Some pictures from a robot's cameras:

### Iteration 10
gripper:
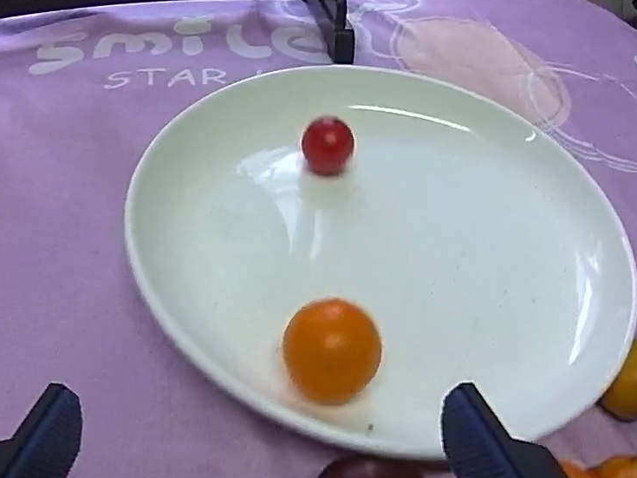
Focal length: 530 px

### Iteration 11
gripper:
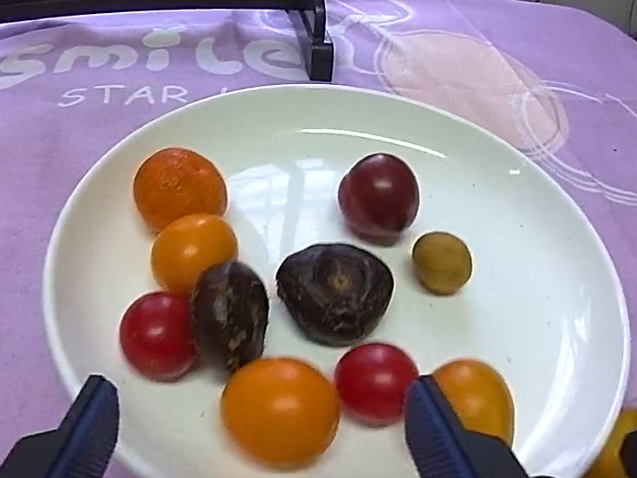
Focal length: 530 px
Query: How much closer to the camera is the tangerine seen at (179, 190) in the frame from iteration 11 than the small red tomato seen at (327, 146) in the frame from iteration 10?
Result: 5.3 cm.
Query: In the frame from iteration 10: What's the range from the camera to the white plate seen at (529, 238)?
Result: Approximately 26.9 cm.
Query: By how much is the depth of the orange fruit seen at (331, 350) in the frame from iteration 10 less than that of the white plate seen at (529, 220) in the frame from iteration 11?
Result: 7.4 cm.
